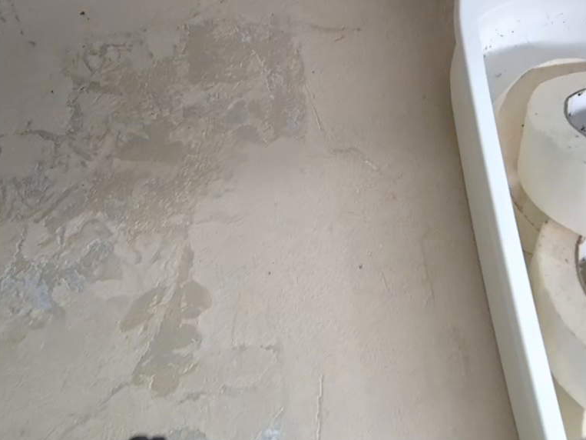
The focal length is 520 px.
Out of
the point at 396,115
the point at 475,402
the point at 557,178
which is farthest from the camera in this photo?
the point at 396,115

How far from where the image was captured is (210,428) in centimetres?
29.4

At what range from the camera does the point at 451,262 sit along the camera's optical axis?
0.307 metres

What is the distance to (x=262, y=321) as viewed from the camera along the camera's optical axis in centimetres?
30.2

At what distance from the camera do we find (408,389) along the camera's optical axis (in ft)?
0.971

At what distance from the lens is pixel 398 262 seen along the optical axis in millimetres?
307

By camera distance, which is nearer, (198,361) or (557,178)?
(557,178)

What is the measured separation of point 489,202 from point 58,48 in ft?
0.862

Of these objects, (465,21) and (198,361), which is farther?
(198,361)

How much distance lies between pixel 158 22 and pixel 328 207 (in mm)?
151

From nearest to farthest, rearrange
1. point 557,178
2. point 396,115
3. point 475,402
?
point 557,178 < point 475,402 < point 396,115

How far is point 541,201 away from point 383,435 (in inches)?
5.87

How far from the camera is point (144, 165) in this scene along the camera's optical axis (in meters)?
0.315

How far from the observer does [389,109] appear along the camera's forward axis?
0.322 m

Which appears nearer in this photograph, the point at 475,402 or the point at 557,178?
the point at 557,178

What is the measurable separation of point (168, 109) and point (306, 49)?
9.1 centimetres

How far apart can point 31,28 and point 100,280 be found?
5.84 inches

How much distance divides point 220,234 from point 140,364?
75 mm

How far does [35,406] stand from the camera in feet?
0.969

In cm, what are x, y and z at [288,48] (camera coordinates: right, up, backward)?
(-0.1, 10.4, -32.8)

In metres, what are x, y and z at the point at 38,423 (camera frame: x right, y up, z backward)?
(-0.124, -0.094, -0.294)

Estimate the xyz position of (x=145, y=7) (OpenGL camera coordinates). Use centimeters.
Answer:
(-8.9, 12.5, -33.1)

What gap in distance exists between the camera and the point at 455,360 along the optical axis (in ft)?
0.978
